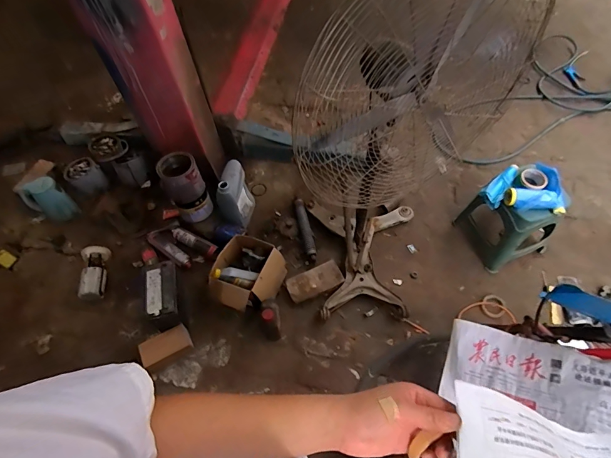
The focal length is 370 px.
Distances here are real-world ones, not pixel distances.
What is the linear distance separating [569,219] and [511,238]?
0.516 m

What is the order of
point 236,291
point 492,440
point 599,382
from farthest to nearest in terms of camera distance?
1. point 236,291
2. point 599,382
3. point 492,440

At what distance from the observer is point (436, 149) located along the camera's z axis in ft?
3.710

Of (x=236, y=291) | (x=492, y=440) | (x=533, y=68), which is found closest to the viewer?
(x=492, y=440)

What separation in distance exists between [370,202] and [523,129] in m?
1.281

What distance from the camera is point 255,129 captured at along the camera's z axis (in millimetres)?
1962

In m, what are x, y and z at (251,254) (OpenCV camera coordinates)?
(-0.230, 0.110, 1.577)

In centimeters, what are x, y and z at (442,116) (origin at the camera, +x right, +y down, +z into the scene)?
(37.7, -30.8, 101.6)

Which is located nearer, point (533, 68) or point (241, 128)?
point (241, 128)

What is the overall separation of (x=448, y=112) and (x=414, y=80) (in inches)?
5.58

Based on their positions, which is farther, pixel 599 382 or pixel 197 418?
pixel 599 382

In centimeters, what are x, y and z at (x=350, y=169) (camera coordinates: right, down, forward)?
(13.6, -17.7, 110.9)

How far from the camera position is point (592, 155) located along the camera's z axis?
75.29 inches

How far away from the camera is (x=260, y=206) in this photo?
192.3 centimetres

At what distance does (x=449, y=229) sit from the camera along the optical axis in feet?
5.722

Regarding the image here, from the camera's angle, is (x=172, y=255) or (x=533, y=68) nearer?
(x=172, y=255)

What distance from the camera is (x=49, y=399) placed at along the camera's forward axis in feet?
0.902

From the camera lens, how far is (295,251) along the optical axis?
1.768m

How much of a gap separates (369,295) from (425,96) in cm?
86.1

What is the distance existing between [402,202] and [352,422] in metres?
1.523

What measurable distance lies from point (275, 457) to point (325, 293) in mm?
1204

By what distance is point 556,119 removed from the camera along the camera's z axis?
2.049 m

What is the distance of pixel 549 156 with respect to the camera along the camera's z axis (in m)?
1.934
